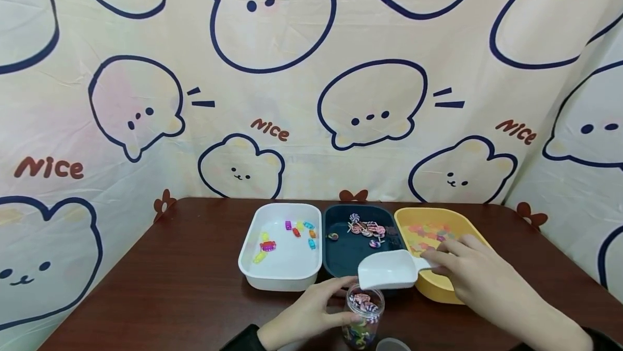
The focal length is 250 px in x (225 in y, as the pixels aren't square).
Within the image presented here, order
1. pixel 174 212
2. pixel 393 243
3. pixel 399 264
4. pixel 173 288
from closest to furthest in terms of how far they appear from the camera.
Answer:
pixel 399 264 < pixel 173 288 < pixel 393 243 < pixel 174 212

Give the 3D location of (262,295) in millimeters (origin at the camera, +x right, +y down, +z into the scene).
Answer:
(-99, 264, 483)

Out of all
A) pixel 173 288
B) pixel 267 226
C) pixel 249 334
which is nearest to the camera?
pixel 249 334

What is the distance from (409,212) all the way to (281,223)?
1.114ft

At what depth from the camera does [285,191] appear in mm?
782

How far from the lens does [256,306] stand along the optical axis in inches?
18.18

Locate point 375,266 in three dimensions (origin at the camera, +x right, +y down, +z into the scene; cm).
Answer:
(9.3, 14.7, 36.9)

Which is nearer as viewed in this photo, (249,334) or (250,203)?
(249,334)

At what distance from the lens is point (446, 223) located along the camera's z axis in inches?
25.01

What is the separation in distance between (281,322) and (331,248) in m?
0.287

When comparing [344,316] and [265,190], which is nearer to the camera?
[344,316]

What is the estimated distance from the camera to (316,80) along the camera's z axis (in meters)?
0.636

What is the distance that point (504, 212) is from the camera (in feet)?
2.443

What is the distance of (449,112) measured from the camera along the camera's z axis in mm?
667

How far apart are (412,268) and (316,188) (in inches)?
18.25

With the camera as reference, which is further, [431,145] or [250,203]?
[250,203]

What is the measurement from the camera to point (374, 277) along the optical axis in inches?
14.02

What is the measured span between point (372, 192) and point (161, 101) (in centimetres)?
66.5

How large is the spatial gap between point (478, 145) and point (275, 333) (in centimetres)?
68.7

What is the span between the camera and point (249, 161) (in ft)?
2.374

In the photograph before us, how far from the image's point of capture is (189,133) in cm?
68.9

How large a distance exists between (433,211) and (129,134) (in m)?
0.775

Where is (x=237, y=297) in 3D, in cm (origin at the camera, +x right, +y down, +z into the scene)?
(-14.7, 26.7, 47.8)
